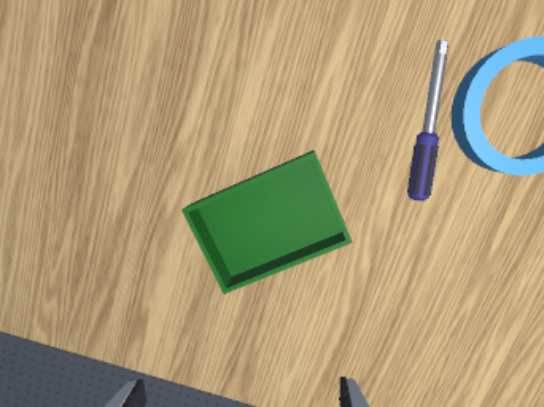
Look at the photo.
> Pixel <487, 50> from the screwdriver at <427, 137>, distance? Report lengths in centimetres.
8.4 cm.
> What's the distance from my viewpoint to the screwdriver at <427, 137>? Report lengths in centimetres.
29.3 cm.
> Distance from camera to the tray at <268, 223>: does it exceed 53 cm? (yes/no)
No.
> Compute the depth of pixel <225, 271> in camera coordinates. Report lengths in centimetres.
33.0 cm.
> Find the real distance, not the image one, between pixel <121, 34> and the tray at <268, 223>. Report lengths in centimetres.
19.4 cm.
